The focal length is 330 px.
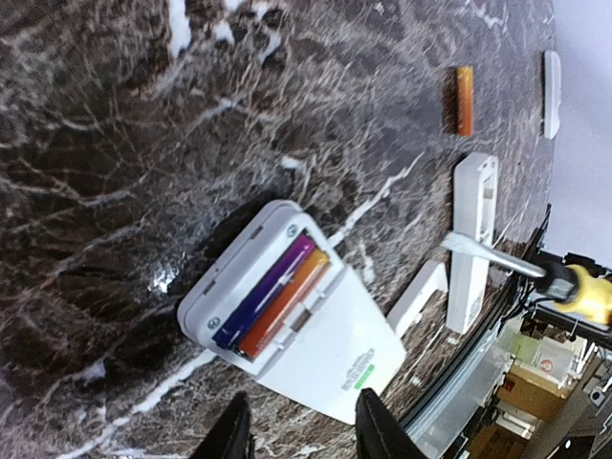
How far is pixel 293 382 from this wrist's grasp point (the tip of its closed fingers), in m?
0.025

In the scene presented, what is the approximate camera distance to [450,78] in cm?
16.5

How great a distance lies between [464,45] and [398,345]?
0.617ft

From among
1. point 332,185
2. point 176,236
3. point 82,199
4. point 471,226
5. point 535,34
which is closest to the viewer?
point 82,199

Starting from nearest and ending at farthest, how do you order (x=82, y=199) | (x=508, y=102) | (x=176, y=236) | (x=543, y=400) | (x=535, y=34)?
(x=82, y=199), (x=176, y=236), (x=508, y=102), (x=535, y=34), (x=543, y=400)

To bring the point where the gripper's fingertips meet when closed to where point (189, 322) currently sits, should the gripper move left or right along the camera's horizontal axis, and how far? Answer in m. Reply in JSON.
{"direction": "left", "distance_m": 0.034}

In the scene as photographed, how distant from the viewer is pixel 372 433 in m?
0.067

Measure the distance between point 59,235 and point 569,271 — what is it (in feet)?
0.534

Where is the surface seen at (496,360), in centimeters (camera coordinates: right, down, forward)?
(43.3, 28.1, 58.6)

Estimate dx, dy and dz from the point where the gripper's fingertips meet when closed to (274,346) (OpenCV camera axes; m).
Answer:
(-0.010, -0.014, 0.016)

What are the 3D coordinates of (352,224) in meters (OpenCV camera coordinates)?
(0.023, -0.003, 0.139)

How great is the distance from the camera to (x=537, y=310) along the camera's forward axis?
2.098ft

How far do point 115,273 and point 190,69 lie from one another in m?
0.060

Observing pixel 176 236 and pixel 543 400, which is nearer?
pixel 176 236

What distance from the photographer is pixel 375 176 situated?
0.463 ft

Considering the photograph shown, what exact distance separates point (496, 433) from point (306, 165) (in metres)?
5.915

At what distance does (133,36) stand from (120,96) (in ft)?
0.053

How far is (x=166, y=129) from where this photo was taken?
8.0cm

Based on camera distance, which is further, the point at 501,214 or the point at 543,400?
the point at 543,400

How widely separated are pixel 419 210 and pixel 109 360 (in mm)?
163

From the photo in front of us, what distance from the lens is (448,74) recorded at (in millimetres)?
162

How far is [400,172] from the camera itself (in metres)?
0.152

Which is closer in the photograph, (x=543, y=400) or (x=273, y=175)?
(x=273, y=175)

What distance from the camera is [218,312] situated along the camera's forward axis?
9.0 cm

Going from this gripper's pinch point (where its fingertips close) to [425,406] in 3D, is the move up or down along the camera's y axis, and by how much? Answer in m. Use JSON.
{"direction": "down", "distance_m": 0.145}

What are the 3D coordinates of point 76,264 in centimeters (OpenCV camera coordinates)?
(-5.9, 0.9, 7.3)

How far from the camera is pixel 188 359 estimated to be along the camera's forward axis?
4.08 inches
